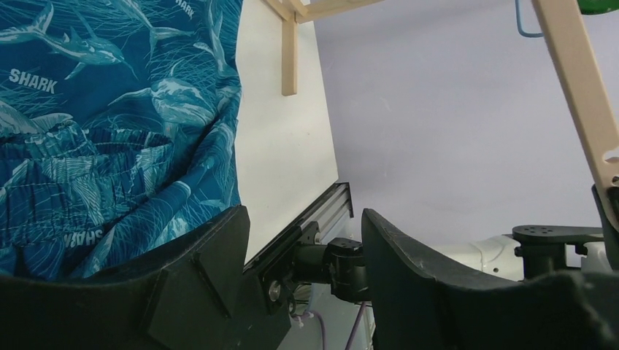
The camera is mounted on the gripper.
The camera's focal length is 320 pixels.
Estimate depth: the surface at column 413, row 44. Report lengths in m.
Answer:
I'd say 0.641 m.
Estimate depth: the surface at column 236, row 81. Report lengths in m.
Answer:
I'd say 0.368 m.
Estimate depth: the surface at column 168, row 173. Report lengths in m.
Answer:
I'd say 0.248 m.
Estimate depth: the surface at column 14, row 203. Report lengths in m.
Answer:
I'd say 0.149 m.
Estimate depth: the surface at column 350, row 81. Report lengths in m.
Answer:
I'd say 0.709 m.
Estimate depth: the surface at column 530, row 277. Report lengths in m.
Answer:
I'd say 0.407 m.
